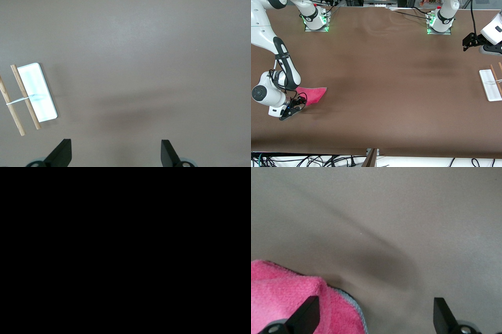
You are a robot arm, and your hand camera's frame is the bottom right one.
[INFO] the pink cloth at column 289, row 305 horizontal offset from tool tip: 66 millimeters to the left
